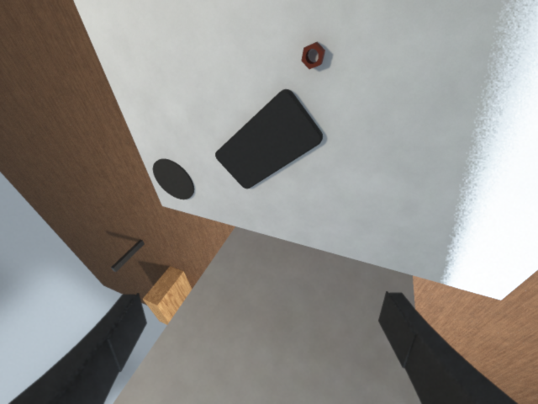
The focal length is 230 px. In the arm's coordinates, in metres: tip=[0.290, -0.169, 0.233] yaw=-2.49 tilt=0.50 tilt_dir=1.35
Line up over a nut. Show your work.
Nut: pixel (306, 55)
Going straight down, the gripper lands at: (346, 110)
Gap right in the picture ≈ -0.048 m
Gap up in the picture ≈ 0.048 m
Picture right, in the arm's axes = (cos(yaw), sin(yaw)) = (cos(-2.49), sin(-2.49)) = (-0.795, -0.606)
Picture up, in the arm's axes = (-sin(yaw), cos(yaw)) = (0.606, -0.795)
Move = gap right × picture right + gap up × picture up = -0.048 × (-0.795, -0.606) + 0.048 × (0.606, -0.795) = (0.067, -0.009) m
Goal = tip + move = (0.290, -0.169) + (0.067, -0.009) = (0.357, -0.178) m
Distance to move = √(0.067² + (-0.009)²) = 0.068 m
Lined up to begin with (within 0.02 m)? 0.068 ≥ 0.02, so no
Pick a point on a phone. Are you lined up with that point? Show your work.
Phone: pixel (270, 140)
Going straight down, the gripper lands at: (346, 110)
Gap right in the picture ≈ -0.083 m
Gap up in the picture ≈ -0.048 m
Picture right, in the arm's axes = (cos(yaw), sin(yaw)) = (cos(-2.49), sin(-2.49)) = (-0.795, -0.606)
Picture up, in the arm's axes = (-sin(yaw), cos(yaw)) = (0.606, -0.795)
Move = gap right × picture right + gap up × picture up = -0.083 × (-0.795, -0.606) + (-0.048) × (0.606, -0.795) = (0.037, 0.088) m
Goal = tip + move = (0.290, -0.169) + (0.037, 0.088) = (0.327, -0.081) m
Distance to move = √(0.037² + 0.088²) = 0.095 m
Lined up (within 0.02 m)? 0.095 ≥ 0.02, so no
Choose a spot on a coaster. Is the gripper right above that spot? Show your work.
Coaster: pixel (173, 178)
Going straight down, the gripper lands at: (346, 110)
Gap right in the picture ≈ -0.274 m
Gap up in the picture ≈ -0.162 m
Picture right, in the arm's axes = (cos(yaw), sin(yaw)) = (cos(-2.49), sin(-2.49)) = (-0.795, -0.606)
Picture up, in the arm's axes = (-sin(yaw), cos(yaw)) = (0.606, -0.795)
Move = gap right × picture right + gap up × picture up = -0.274 × (-0.795, -0.606) + (-0.162) × (0.606, -0.795) = (0.120, 0.295) m
Goal = tip + move = (0.290, -0.169) + (0.120, 0.295) = (0.410, 0.126) m
Distance to move = √(0.120² + 0.295²) = 0.318 m
Lined up (within 0.02 m)? 0.318 ≥ 0.02, so no
